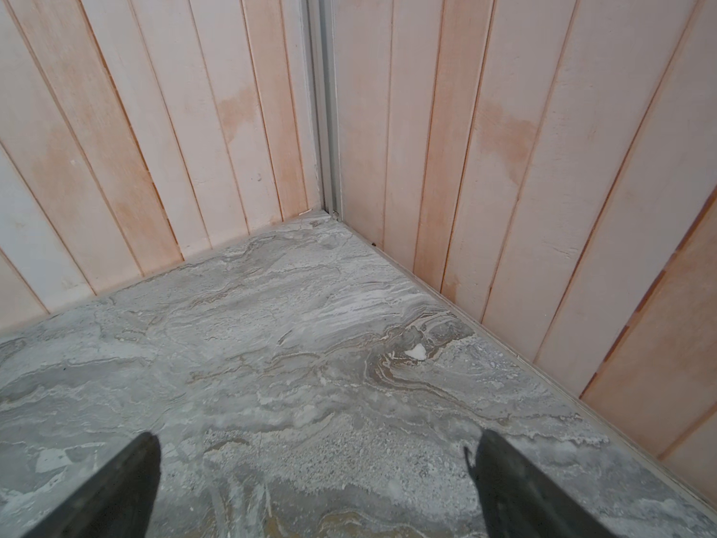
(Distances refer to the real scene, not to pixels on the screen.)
Straight-line distance, pixel (x=368, y=467) to pixel (x=300, y=443)? No need to be exact.
About 6 centimeters.

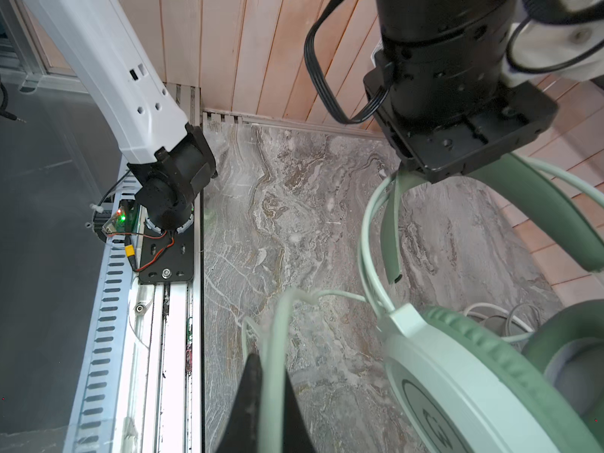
Straight-line distance, pixel (x=27, y=151) to pixel (x=493, y=39)? No need to be exact.
About 54 centimeters.

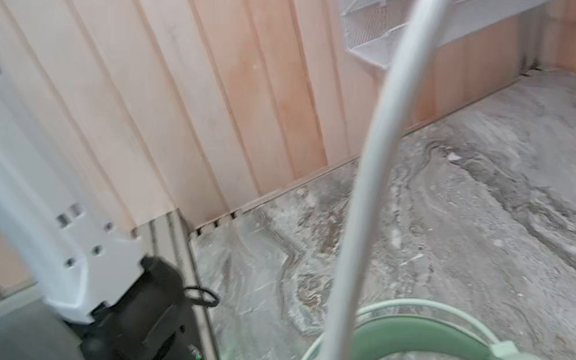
Straight-line distance, pixel (x=262, y=333) to pixel (x=447, y=127)? No need to be exact.
About 44 centimeters.

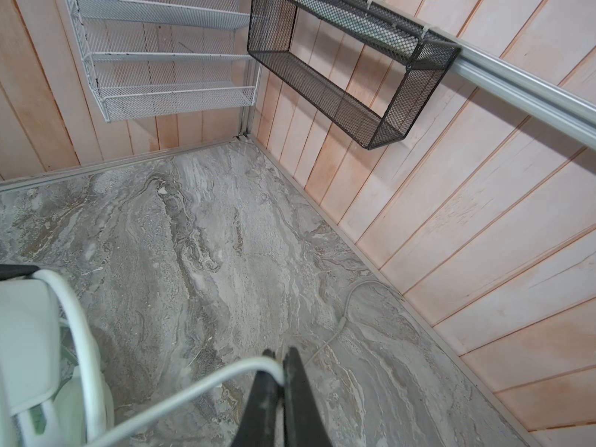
Straight-line distance, pixel (x=294, y=202) to pixel (x=205, y=136)? No need to be exact.
About 36 centimeters.

